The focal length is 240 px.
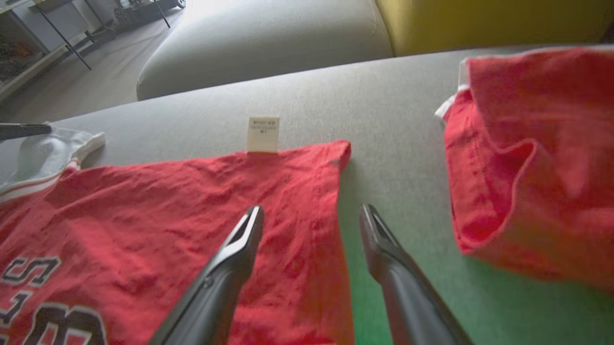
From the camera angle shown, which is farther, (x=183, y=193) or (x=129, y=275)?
(x=183, y=193)

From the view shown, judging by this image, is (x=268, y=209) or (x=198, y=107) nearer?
(x=268, y=209)

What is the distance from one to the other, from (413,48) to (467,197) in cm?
38.4

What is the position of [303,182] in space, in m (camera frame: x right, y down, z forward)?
(-0.002, 0.007, 0.158)

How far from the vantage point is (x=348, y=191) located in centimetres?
16.6

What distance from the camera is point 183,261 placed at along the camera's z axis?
150 mm

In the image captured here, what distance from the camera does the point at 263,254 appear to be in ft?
0.472

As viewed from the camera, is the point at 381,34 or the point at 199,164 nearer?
the point at 199,164

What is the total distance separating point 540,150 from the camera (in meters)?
0.095

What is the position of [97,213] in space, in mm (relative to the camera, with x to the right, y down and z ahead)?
(-173, 35, 192)

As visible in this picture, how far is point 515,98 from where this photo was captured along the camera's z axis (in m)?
0.126

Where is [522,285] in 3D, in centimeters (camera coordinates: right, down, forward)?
(10.8, 5.7, 11.3)

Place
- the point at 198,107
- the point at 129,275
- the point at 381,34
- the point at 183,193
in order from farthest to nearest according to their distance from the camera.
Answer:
the point at 381,34
the point at 198,107
the point at 183,193
the point at 129,275

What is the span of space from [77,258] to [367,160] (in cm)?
22.2

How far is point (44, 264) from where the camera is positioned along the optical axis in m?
0.172

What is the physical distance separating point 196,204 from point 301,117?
123 millimetres

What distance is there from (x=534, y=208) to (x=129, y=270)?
217mm

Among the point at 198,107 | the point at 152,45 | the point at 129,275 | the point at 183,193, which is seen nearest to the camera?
the point at 129,275

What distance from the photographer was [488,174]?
11.6 centimetres

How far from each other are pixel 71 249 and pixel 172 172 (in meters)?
0.091

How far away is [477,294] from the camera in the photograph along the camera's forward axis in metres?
0.116

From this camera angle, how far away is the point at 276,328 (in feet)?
0.387
